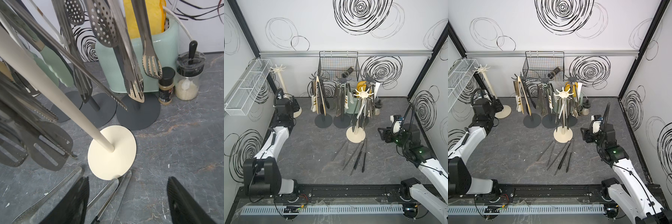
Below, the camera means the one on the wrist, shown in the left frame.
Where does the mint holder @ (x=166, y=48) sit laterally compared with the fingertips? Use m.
right: 0.086
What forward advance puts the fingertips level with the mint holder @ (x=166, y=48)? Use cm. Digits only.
26.2
